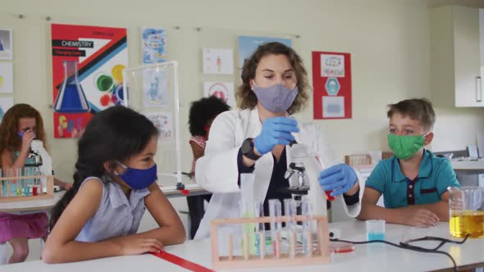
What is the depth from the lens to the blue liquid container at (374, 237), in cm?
172.1
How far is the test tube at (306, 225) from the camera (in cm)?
147.1
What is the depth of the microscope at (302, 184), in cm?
165.7
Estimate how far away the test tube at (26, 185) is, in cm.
324.0
